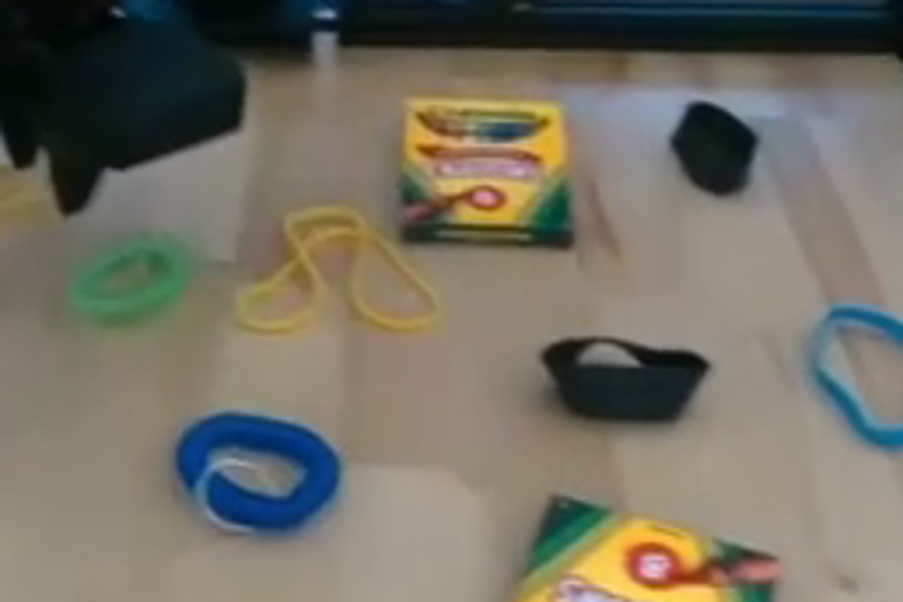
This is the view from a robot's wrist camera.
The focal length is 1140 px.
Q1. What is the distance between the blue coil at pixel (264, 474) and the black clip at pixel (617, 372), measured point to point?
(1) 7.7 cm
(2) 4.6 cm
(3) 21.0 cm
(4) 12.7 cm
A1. 4

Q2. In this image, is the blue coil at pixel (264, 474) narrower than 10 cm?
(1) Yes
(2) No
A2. 1

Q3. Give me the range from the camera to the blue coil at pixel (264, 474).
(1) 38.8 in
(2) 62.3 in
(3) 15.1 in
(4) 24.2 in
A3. 3

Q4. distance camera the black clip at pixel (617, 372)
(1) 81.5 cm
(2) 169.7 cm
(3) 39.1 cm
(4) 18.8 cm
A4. 3

